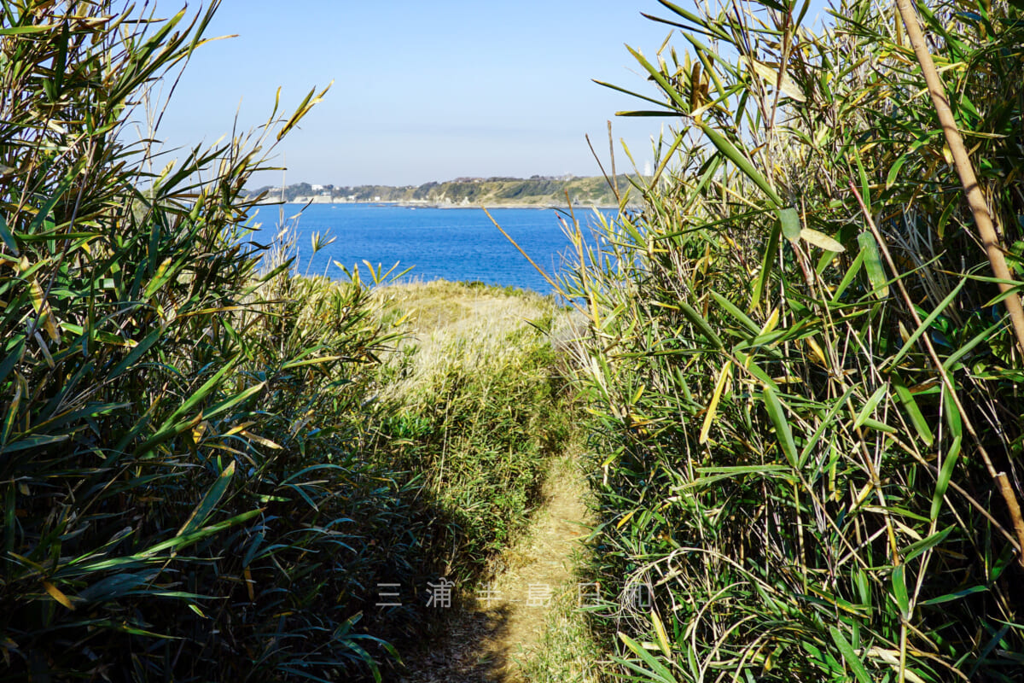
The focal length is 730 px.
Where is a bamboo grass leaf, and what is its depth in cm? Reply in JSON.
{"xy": [926, 324], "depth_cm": 83.3}
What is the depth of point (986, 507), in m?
1.021
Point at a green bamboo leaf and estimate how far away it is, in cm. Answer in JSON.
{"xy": [181, 539], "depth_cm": 101.7}
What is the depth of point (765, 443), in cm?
125.4
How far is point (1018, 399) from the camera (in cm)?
99.5
